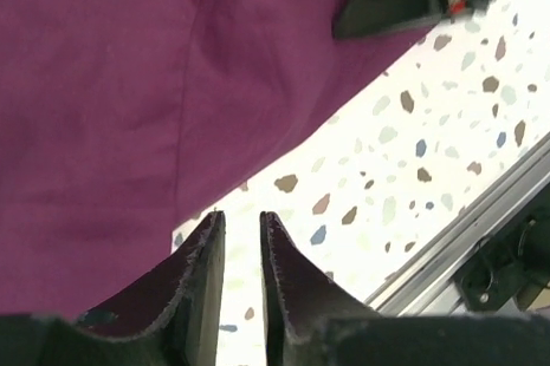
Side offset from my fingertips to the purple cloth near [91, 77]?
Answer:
Something like 9.3 centimetres to the left.
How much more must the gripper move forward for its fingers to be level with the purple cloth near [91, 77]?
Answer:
That'd be 12.3 centimetres.
